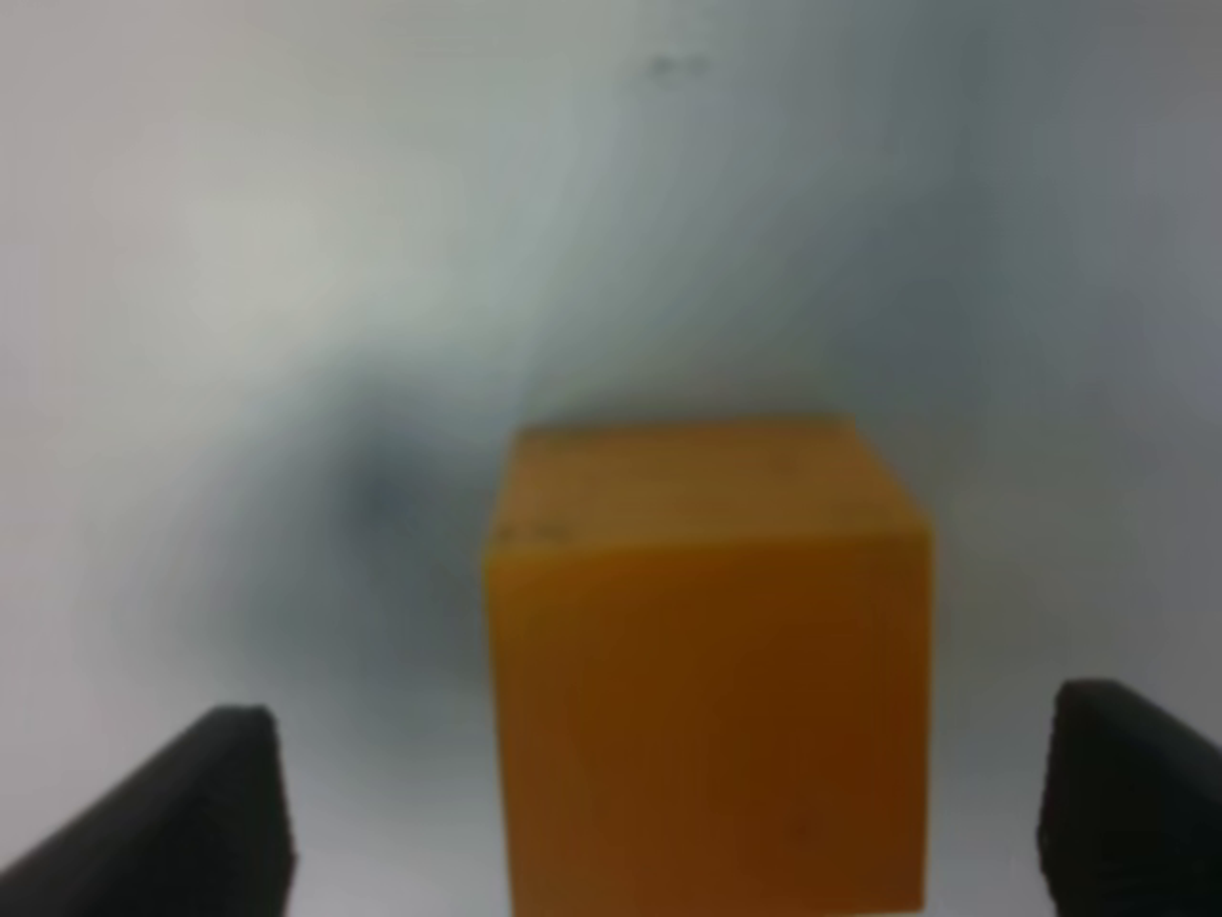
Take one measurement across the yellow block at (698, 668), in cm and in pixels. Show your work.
Real size ≈ 3.9 cm
Edges: (495, 668), (928, 668)
Size in the image = 928 - 495 = 433 px
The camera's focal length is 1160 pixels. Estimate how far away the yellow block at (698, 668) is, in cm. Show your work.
Distance = focal length × real size / size in the image = 1160 × 3.9 / 433 = 10.4 cm
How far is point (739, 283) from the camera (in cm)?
13.8
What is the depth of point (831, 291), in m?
0.138
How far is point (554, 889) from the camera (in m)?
0.109
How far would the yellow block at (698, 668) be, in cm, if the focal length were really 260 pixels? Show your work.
Distance = focal length × real size / size in the image = 260 × 3.9 / 433 = 2.3 cm
